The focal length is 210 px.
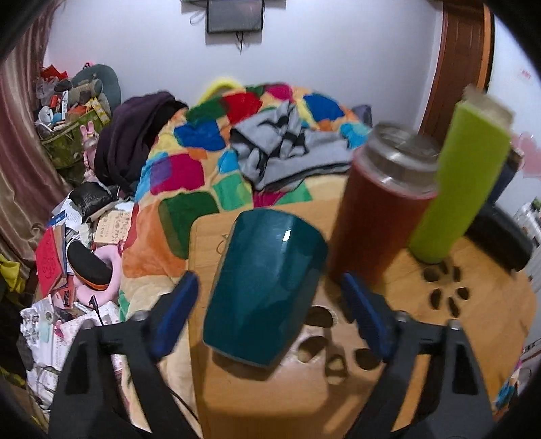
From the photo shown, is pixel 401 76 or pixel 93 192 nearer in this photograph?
pixel 93 192

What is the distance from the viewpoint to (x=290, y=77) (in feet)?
4.695

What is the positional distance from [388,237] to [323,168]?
1.147 feet

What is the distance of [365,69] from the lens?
4.638 ft

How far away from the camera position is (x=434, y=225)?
0.507 ft

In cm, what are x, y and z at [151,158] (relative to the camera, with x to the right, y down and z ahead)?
(-34.7, -17.5, 51.4)

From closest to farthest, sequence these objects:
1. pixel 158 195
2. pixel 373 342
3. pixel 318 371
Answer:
pixel 373 342
pixel 318 371
pixel 158 195

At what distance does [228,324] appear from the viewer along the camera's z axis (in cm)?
9.8

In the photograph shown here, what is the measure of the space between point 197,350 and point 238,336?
6.7cm

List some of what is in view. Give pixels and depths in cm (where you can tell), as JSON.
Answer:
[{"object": "round wooden table", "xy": [480, 324]}, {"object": "teal cup", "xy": [267, 287], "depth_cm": 10.4}, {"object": "colourful blanket", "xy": [210, 162], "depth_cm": 55.7}]

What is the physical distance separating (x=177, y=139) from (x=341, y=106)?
65.9 centimetres

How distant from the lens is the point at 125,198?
53.2 cm

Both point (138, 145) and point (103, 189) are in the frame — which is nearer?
point (103, 189)

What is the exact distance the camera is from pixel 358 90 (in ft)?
5.163

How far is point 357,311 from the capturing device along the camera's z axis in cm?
8.5

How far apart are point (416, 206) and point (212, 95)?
1.743 meters

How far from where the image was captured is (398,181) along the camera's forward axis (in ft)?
0.306

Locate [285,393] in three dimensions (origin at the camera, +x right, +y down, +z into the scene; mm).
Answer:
(10, 124, 107)
